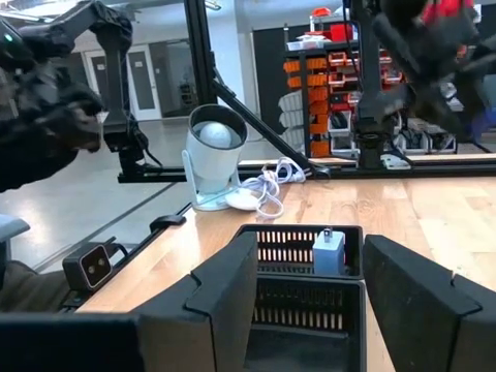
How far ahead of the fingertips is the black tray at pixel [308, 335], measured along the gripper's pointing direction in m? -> approx. 0.153 metres
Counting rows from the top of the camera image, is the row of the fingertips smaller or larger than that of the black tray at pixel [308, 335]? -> smaller
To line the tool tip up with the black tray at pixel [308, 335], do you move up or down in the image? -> down
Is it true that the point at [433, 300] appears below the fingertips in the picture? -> yes
